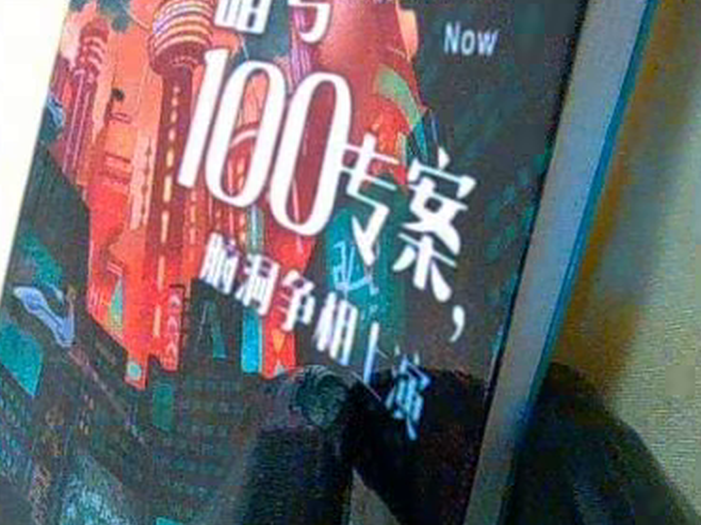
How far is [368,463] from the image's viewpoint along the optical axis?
0.096m

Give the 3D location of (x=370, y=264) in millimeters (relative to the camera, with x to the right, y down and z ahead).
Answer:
(3, 0, 102)

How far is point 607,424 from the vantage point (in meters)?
0.080

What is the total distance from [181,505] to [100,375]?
35mm

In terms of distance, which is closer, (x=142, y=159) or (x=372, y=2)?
(x=372, y=2)

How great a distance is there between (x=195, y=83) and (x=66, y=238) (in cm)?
5.1

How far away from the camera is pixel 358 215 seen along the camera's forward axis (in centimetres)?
10.6

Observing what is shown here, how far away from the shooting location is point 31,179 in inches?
7.14

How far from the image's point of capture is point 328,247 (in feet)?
0.359

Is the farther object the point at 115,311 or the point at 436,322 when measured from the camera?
the point at 115,311

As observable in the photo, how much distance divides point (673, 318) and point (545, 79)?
3.3 cm

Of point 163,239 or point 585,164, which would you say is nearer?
point 585,164

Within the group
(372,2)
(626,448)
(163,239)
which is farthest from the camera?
(163,239)

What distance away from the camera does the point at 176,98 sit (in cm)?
14.2

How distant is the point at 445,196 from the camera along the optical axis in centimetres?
9.3

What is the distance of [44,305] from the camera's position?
0.168m

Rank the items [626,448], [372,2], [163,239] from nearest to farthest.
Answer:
[626,448]
[372,2]
[163,239]

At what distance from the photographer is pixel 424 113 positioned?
0.098 meters

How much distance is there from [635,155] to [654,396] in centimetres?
3.0

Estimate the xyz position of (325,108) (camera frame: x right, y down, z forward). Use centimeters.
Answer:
(-0.4, -2.2, 11.3)

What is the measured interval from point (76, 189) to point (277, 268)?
0.072m

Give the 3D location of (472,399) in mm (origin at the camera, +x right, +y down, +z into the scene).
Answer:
(14, 16, 86)

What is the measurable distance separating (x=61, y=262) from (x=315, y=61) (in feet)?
0.270
